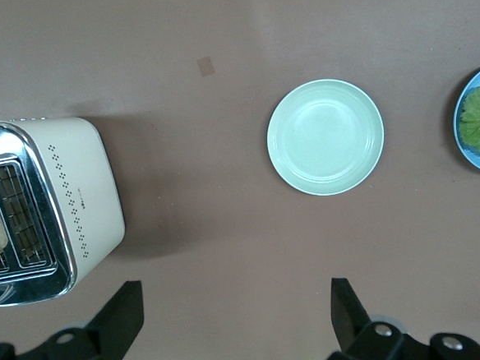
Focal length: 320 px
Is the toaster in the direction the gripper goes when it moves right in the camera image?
No
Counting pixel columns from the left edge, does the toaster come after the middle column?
No
